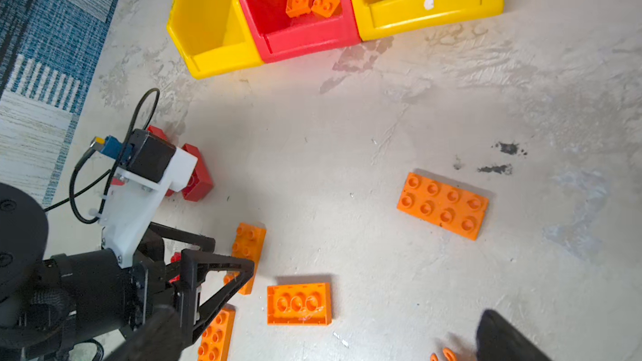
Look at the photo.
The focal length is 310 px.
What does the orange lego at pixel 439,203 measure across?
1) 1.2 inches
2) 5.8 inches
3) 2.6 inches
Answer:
1) 1.2 inches
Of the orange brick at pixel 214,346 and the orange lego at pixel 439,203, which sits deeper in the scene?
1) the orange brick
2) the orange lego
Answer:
1) the orange brick
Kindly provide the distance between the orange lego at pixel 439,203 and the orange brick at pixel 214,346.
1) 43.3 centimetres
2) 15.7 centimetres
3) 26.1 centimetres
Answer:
3) 26.1 centimetres
